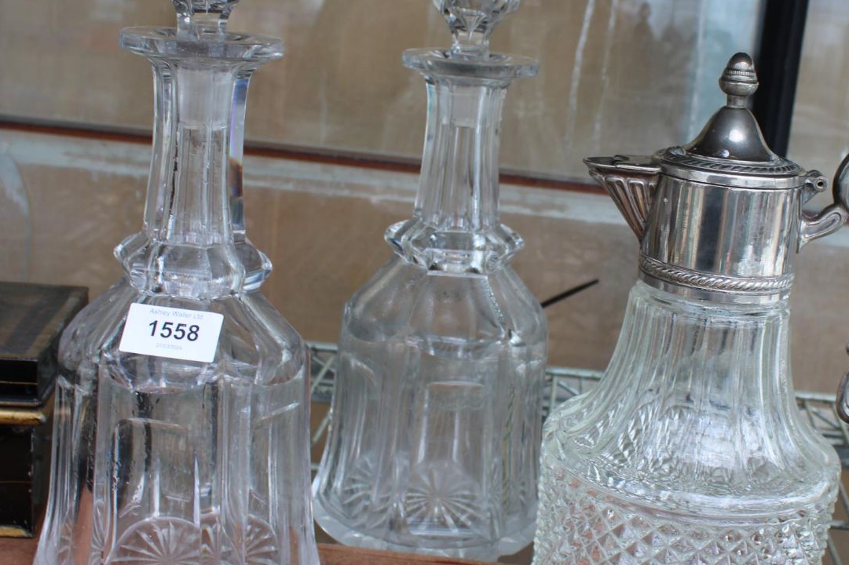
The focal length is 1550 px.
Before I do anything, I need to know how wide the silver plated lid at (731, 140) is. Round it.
I'd estimate 6cm.
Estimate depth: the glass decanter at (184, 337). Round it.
Close to 59cm.
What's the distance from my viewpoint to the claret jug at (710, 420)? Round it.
The claret jug at (710, 420) sits about 61cm away.
